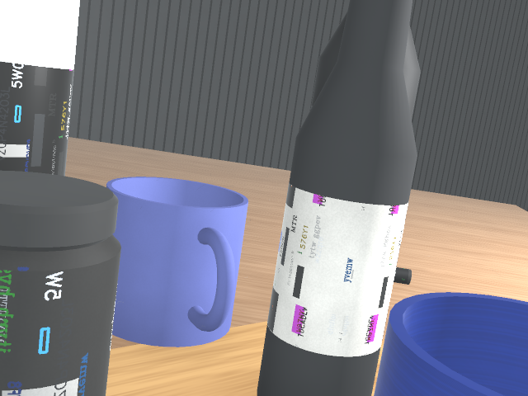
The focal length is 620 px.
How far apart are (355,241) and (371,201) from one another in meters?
0.020

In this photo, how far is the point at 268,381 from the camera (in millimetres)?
313

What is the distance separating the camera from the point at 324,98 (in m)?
0.292

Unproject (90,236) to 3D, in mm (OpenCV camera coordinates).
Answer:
(-59, 13, 211)

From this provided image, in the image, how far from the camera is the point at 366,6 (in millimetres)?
282

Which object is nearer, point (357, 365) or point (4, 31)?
point (4, 31)

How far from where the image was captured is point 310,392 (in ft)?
0.980

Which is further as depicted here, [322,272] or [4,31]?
[322,272]

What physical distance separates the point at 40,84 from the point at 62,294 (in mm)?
104

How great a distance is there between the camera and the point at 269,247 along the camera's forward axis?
63.2 cm

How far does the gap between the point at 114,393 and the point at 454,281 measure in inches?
15.55

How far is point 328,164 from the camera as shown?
0.282 m

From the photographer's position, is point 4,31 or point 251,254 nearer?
point 4,31

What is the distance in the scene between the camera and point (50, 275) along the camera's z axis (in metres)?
0.200

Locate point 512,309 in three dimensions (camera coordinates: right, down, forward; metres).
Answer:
(0.066, 0.030, 0.165)

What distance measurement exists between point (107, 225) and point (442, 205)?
0.920 m

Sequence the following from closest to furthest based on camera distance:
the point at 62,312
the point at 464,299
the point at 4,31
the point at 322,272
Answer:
the point at 464,299
the point at 62,312
the point at 4,31
the point at 322,272

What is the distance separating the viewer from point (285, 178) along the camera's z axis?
43.78 inches

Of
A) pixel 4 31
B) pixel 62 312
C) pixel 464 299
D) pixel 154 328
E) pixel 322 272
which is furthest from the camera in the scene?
pixel 154 328

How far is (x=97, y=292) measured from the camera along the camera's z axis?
217 mm

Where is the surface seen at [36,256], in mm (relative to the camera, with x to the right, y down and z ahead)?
(-74, 19, 200)

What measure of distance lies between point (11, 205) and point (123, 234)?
169 millimetres

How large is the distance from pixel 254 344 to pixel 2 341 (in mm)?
212
